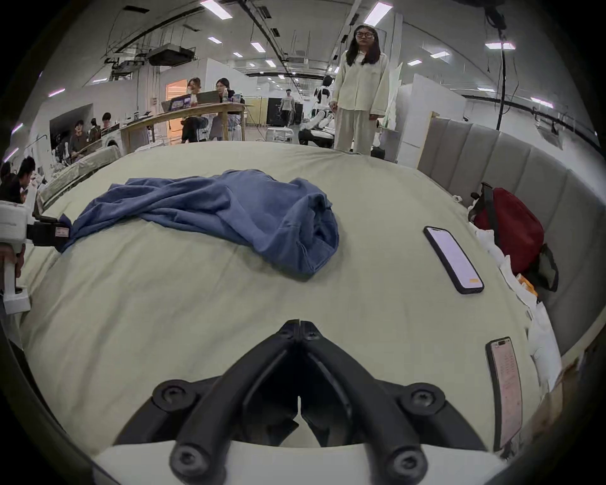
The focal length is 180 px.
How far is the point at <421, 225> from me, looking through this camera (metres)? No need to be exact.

0.33

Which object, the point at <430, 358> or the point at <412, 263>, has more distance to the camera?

point at <412, 263>

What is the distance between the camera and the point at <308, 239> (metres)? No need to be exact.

0.20

